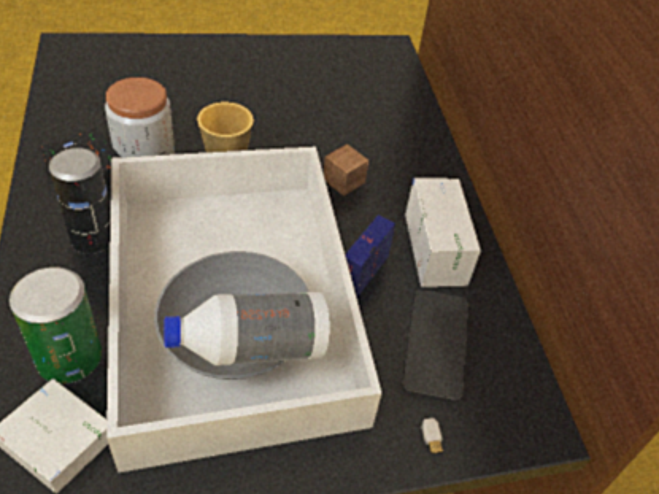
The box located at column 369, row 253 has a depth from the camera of 83.9 centimetres.
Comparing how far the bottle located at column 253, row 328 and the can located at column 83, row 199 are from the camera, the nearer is the bottle.
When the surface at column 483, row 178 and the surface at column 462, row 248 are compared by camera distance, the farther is the surface at column 483, row 178.
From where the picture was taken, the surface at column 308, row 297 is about 72.6 centimetres away.
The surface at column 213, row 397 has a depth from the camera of 77.3 centimetres.
